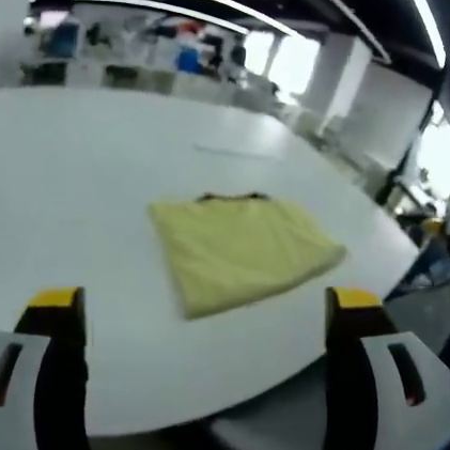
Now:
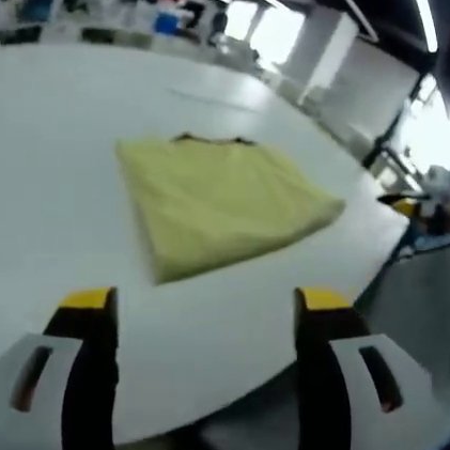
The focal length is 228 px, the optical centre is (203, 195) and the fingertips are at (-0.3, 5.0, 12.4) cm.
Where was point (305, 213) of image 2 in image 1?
[307, 261]
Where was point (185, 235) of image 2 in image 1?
[206, 286]
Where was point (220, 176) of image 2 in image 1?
[237, 233]
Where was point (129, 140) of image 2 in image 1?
[160, 203]
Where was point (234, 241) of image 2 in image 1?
[245, 288]
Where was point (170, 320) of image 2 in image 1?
[192, 345]
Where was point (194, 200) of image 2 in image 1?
[214, 255]
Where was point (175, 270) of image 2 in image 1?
[198, 310]
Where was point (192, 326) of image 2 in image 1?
[209, 350]
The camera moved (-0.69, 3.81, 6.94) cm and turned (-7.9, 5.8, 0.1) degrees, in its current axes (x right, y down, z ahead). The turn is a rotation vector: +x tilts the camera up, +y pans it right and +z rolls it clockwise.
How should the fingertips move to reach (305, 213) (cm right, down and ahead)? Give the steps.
In image 1: (307, 261)
Lens distortion: too large to triangulate
Estimated depth ≈ 32.2 cm
Right of the camera ≈ 15.5 cm
Down from the camera ≈ 2.8 cm
Offset = (right, down, depth) - fingertips = (15.5, 2.8, 32.2) - (-0.3, 5.0, 12.4) = (15.8, -2.2, 19.8) cm
Between the fingers? no
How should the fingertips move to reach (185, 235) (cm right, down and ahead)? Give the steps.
In image 1: (206, 286)
Lens distortion: too large to triangulate
Estimated depth ≈ 22.2 cm
Right of the camera = (x - centre x) · depth / focal length = (185 - 203) · 22.2 / 228 = -1.8 cm
Down from the camera = (y - centre y) · depth / focal length = (235 - 195) · 22.2 / 228 = 3.9 cm
Offset = (right, down, depth) - fingertips = (-1.8, 3.9, 22.2) - (-0.3, 5.0, 12.4) = (-1.5, -1.1, 9.8) cm
Between the fingers? no
